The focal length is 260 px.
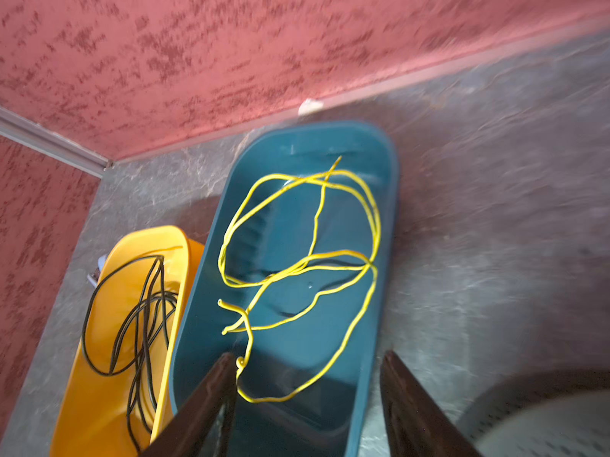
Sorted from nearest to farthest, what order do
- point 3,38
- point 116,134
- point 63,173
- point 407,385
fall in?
1. point 407,385
2. point 3,38
3. point 116,134
4. point 63,173

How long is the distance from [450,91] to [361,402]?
0.252 meters

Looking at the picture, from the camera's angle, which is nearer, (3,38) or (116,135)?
(3,38)

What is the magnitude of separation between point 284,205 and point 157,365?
240 millimetres

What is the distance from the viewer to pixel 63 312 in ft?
1.580

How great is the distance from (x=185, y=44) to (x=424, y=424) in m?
0.368

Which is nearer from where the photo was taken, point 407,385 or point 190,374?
point 407,385

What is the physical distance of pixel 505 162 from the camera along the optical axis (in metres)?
0.199

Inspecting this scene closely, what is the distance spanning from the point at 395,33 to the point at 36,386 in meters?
0.735

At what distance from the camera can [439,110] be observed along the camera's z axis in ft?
0.778

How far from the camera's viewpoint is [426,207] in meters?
0.219

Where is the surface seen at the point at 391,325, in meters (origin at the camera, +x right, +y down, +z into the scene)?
(0.069, 0.072, 0.207)

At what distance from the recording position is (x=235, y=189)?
256 millimetres

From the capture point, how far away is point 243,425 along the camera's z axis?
0.697ft

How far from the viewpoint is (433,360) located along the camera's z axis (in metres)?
0.187

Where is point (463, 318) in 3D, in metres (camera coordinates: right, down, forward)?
(0.113, 0.060, 0.185)

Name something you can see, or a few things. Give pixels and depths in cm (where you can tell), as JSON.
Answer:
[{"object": "oblong teal plastic tub", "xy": [300, 347], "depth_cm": 23.5}, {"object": "thin yellow wire", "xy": [323, 265]}]

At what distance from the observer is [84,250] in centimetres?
51.3
